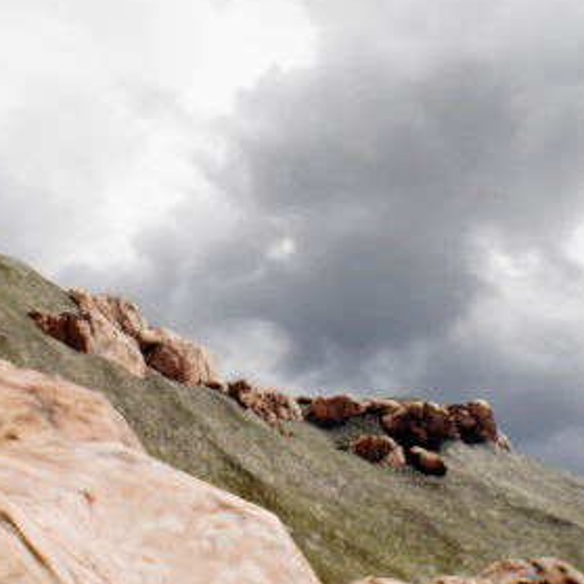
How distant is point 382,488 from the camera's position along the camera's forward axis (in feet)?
285

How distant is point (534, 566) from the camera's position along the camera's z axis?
2219 inches

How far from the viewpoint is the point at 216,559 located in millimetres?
19366

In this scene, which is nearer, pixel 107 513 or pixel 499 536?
pixel 107 513

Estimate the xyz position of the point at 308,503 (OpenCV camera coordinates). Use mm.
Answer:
(1493, 19646, 72206)

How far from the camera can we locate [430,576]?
64.6 metres

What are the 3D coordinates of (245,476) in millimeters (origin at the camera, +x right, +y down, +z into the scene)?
(-4771, 17259, 72420)

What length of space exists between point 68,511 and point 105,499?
8.26 feet

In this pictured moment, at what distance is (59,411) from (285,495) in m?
50.2

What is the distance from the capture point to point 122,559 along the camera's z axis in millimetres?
18376

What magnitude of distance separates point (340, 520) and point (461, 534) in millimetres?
15236

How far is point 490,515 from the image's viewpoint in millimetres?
86534

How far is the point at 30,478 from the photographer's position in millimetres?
18955

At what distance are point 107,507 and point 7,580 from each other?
12.8 meters

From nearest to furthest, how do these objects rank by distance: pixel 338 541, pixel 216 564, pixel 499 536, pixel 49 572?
pixel 49 572, pixel 216 564, pixel 338 541, pixel 499 536

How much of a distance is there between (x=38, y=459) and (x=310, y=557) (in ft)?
144

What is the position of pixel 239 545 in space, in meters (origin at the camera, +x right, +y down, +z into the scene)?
(-1.47, 6.53, 20.07)

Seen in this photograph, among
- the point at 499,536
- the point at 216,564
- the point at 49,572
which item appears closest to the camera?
the point at 49,572

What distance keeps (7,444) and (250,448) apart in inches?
2492

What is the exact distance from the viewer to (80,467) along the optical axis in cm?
2120

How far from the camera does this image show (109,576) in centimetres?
1740
